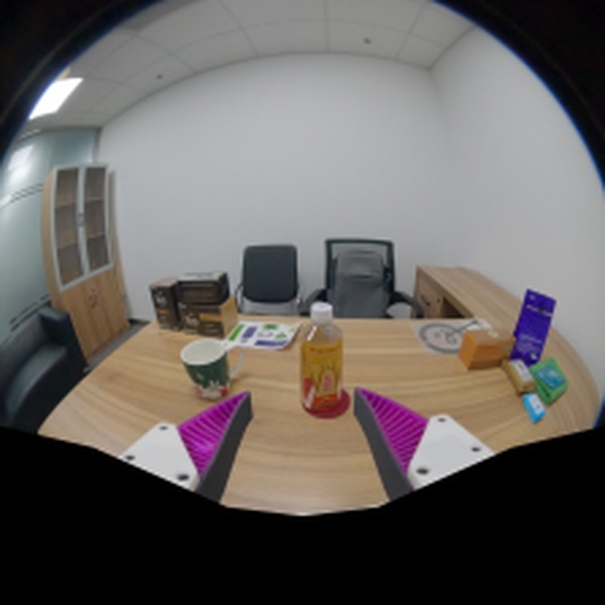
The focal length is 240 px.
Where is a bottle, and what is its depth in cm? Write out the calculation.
Pixel: (322, 392)
Edges: (301, 360), (341, 360)
Apparent span = 341 - 301 = 40 px
Actual span ≈ 6.1 cm
Depth = focal length × actual span / apparent span = 240 × 6.1 / 40 = 36.6 cm
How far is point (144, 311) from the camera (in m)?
2.08
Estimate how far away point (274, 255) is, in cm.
154.0
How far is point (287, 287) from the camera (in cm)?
154.3
